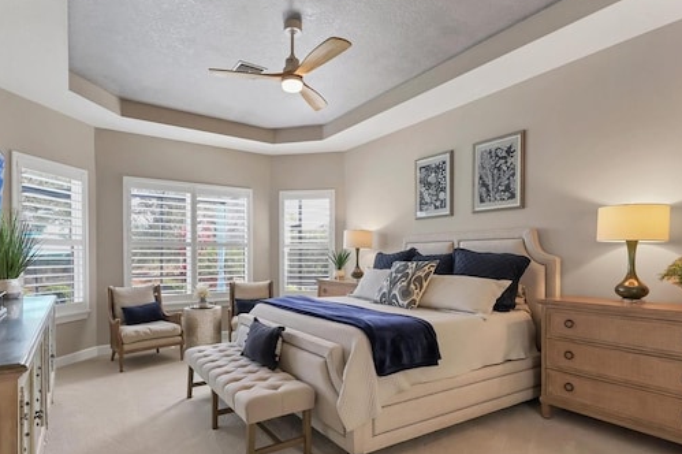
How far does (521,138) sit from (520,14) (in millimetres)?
1157

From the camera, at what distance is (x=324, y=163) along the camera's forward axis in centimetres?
642

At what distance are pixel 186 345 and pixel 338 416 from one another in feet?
10.6

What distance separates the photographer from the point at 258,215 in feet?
20.9

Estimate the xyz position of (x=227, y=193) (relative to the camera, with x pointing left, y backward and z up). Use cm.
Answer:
(173, -607, 50)

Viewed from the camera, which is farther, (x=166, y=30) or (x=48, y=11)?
(x=166, y=30)

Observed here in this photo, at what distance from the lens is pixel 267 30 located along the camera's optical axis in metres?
3.37

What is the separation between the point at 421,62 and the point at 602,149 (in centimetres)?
176

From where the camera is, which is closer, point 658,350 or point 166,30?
point 658,350

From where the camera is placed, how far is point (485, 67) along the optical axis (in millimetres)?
3708

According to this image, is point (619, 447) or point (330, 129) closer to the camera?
point (619, 447)

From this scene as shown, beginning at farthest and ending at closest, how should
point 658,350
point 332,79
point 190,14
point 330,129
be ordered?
point 330,129 > point 332,79 > point 190,14 > point 658,350

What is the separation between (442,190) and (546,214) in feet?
4.13

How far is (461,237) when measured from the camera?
4479 mm

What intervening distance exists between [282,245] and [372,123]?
7.96ft

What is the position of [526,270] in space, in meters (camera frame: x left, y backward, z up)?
(-1.71, -3.77, -0.41)

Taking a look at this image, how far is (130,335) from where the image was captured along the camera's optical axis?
4248 millimetres

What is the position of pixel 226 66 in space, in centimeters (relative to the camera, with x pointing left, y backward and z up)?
(113, -397, 156)

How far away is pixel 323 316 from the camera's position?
2989 millimetres

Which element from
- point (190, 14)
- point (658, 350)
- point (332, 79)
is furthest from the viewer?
point (332, 79)

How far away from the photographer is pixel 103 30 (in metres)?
3.30

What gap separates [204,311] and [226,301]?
94 cm

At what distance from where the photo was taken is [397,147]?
18.0 ft
